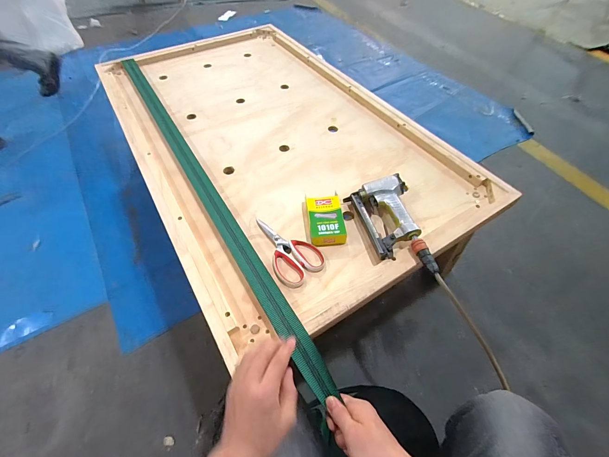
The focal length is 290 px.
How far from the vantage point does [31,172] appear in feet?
4.085

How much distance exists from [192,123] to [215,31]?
1.706m

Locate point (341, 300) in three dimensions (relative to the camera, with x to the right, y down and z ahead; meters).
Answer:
(0.067, 0.131, 0.525)

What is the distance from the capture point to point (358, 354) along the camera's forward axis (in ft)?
2.761

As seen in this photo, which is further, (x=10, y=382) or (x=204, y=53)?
(x=204, y=53)

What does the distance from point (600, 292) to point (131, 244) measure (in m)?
1.618

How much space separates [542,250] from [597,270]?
16.6 centimetres

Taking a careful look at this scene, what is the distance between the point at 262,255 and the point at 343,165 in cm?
34.2

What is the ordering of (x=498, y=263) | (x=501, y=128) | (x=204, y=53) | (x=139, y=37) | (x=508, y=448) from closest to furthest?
(x=508, y=448) < (x=498, y=263) < (x=204, y=53) < (x=501, y=128) < (x=139, y=37)

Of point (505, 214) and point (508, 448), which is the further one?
point (505, 214)

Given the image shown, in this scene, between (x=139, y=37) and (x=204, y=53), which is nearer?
(x=204, y=53)

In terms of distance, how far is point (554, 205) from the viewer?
1103mm

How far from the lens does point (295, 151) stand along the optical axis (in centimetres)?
81.1

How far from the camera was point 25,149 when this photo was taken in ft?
4.379

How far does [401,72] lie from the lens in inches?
69.08

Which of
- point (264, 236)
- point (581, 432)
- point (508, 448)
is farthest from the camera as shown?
point (581, 432)

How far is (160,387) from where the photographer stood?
78.1 cm

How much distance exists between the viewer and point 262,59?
1.140 meters

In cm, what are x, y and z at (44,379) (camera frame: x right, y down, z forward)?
(-70.8, 41.2, 79.0)

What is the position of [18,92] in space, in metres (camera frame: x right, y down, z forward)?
(-1.486, -0.710, 1.507)

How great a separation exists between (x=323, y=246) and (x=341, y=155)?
0.315 metres

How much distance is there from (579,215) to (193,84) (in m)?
1.523

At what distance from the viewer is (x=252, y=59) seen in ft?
3.747
